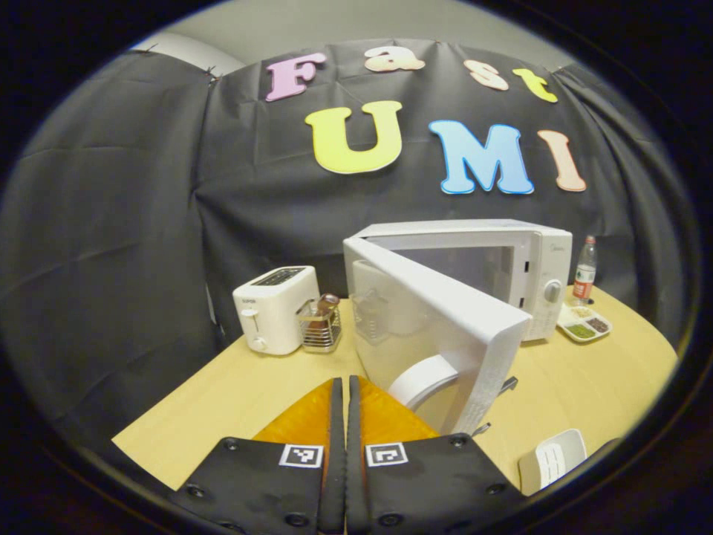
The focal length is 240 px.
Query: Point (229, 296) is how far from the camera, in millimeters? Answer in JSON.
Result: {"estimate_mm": 900}
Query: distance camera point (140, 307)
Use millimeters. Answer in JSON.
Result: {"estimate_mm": 523}
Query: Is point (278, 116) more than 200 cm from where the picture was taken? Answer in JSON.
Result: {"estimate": false}
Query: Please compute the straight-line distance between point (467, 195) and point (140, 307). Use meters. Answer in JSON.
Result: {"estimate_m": 1.166}
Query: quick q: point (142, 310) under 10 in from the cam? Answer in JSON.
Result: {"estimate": false}
